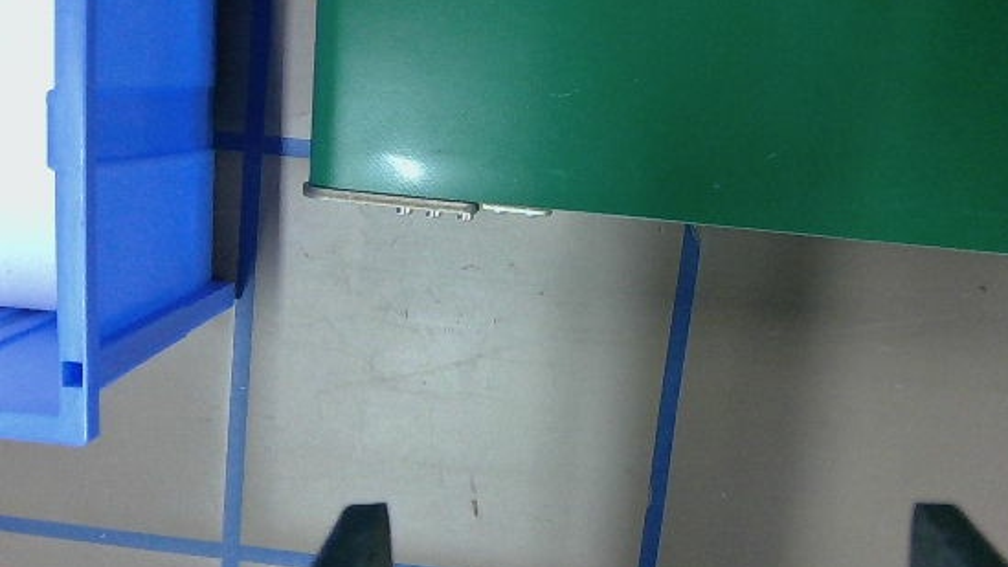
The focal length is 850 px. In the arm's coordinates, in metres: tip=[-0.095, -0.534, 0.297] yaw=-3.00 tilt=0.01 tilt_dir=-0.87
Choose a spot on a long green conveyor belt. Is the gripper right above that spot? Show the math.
Long green conveyor belt: pixel (548, 37)
Spot straight below the gripper: (622, 260)
Gap right in the picture ~ -0.032 m
Gap up in the picture ~ 0.114 m
Picture right, in the arm's axes = (cos(yaw), sin(yaw)) = (cos(-3.00), sin(-3.00)) = (-0.990, -0.141)
Picture up, in the arm's axes = (-sin(yaw), cos(yaw)) = (0.141, -0.990)
Move = gap right * picture right + gap up * picture up = -0.032 * (-0.990, -0.141) + 0.114 * (0.141, -0.990) = (0.048, -0.108) m
Target = tip + move = (-0.095, -0.534) + (0.048, -0.108) = (-0.047, -0.642) m
Length of the move = sqrt(0.048**2 + (-0.108)**2) = 0.118 m
Lined up (within 0.02 m)? 0.118 >= 0.02, so no
